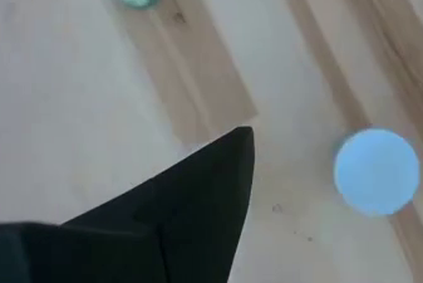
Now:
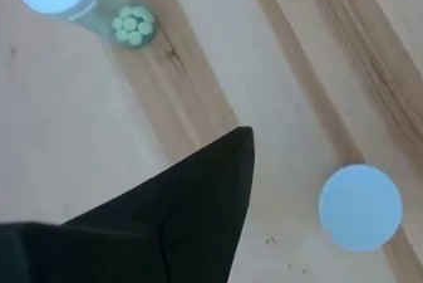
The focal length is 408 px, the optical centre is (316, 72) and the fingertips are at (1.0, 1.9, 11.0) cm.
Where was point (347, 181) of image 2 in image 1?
[363, 144]
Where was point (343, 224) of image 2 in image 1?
[362, 188]
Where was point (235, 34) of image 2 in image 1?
out of view
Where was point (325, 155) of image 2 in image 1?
[334, 124]
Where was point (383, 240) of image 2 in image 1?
[393, 210]
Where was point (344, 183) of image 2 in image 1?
[360, 146]
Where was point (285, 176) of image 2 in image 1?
[293, 144]
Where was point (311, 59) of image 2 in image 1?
[322, 24]
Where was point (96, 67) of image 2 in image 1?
[98, 27]
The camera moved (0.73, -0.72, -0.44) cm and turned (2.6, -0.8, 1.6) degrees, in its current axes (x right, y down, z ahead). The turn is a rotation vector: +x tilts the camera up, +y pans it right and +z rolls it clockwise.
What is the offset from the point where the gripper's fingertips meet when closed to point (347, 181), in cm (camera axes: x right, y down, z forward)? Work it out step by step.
Same point in image 1: (363, 144)
Lens distortion: small
Corrected for the turn = (363, 144) rotated by (-2.6, 0.8, -1.6) degrees = (372, 162)
Disparity in x = 372 - 347 = 25 px
Pixels from centre = 372 - 316 = 56 px
Depth = (focal length · move right - pixels from centre · move ahead) / disparity = (408 · 0.73 - 56 · (-0.44)) / 25 = (297.84 - (-24.64)) / 25 = 322.48 / 25 = 12.9 cm
Right of the camera = (x - centre x) · depth / focal length = (347 - 316) · 12.9 / 408 = 1.0 cm
Down from the camera = (y - centre y) · depth / focal length = (181 - 72) · 12.9 / 408 = 3.4 cm
From the fingertips = (right, down, depth) - fingertips = (1.0, 3.4, 12.9) - (1.0, 1.9, 11.0) = (0.0, 1.5, 1.9) cm
Is that point where the fingertips would close? no
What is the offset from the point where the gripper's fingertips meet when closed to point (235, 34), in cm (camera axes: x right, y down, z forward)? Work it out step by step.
Same point in image 1: out of view, so can't triangulate
Depth ≈ 20.2 cm
Right of the camera = (x - centre x) · depth / focal length = (235 - 316) · 20.2 / 408 = -4.0 cm
Down from the camera = (y - centre y) · depth / focal length = (34 - 72) · 20.2 / 408 = -1.9 cm
From the fingertips = (right, down, depth) - fingertips = (-4.0, -1.9, 20.2) - (1.0, 1.9, 11.0) = (-5.0, -3.8, 9.2) cm
Is that point where the fingertips would close? no
